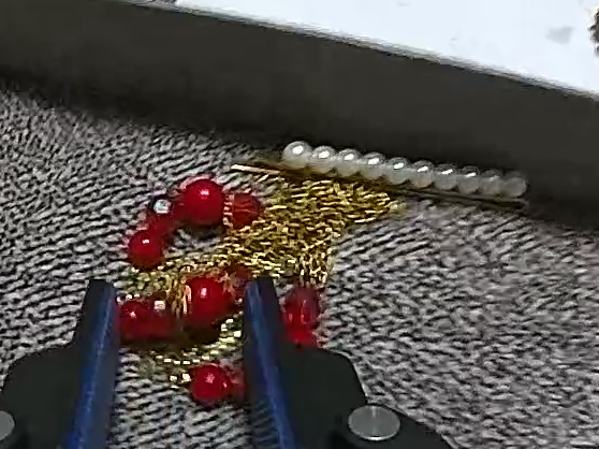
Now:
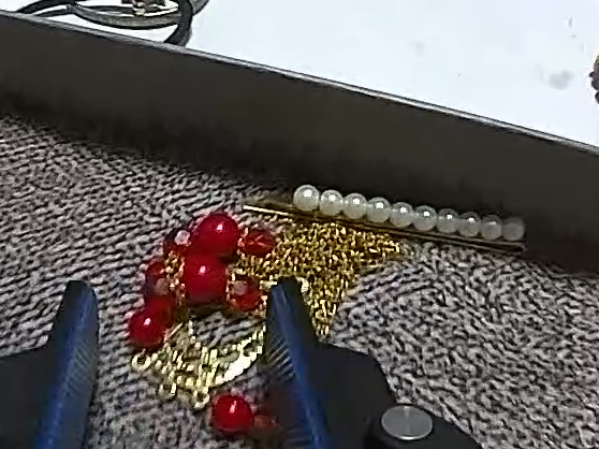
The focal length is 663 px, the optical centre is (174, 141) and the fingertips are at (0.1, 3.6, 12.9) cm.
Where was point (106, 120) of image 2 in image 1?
[91, 84]
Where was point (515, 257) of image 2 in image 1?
[518, 213]
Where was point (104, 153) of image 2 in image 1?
[89, 116]
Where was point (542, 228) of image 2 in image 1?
[545, 183]
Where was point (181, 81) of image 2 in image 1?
[168, 40]
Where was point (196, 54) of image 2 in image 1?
[184, 12]
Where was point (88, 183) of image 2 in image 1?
[72, 147]
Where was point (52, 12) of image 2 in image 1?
out of view
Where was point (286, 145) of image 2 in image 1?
[275, 102]
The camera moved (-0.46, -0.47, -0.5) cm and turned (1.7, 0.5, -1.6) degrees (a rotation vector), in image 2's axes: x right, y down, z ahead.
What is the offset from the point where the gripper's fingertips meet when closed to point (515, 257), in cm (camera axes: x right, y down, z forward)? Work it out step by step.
Same point in image 1: (518, 213)
Lens distortion: too large to triangulate
Estimated depth ≈ 14.1 cm
Right of the camera ≈ 8.1 cm
Down from the camera ≈ 2.8 cm
Offset = (right, down, depth) - fingertips = (8.1, 2.8, 14.1) - (0.1, 3.6, 12.9) = (8.0, -0.8, 1.2) cm
Between the fingers? no
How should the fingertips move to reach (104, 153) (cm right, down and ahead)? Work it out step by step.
Same point in image 1: (89, 116)
Lens distortion: small
With the camera's turn undone = (89, 116) rotated by (-1.7, -0.5, 1.6) degrees = (84, 133)
Shift in x = 84 - 104 = -20 px
Pixels from centre = 84 - 174 = -90 px
Depth = (focal length · move right - pixels from centre · move ahead) / shift = (663 · (-0.46) - (-90) · (-0.5)) / (-20) = (-304.98 - 45) / (-20) = -349.98 / (-20) = 17.5 cm
Right of the camera = (x - centre x) · depth / focal length = (104 - 174) · 17.5 / 663 = -1.8 cm
Down from the camera = (y - centre y) · depth / focal length = (153 - 141) · 17.5 / 663 = 0.3 cm
Offset = (right, down, depth) - fingertips = (-1.8, 0.3, 17.5) - (0.1, 3.6, 12.9) = (-1.9, -3.3, 4.6) cm
Between the fingers? no
